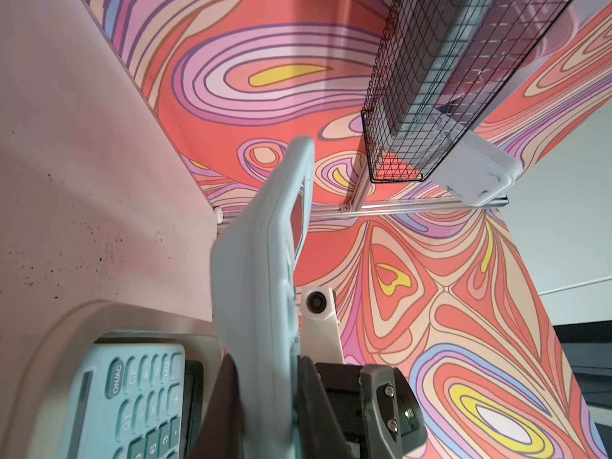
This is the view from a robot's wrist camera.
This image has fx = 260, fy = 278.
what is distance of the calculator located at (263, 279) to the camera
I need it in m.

0.077 m

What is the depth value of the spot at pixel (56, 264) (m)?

0.228 m

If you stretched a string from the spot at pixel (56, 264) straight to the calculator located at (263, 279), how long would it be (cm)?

27.2 cm

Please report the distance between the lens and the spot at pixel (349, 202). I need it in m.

0.830 m

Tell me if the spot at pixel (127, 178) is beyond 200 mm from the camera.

yep

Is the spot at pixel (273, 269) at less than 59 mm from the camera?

nope

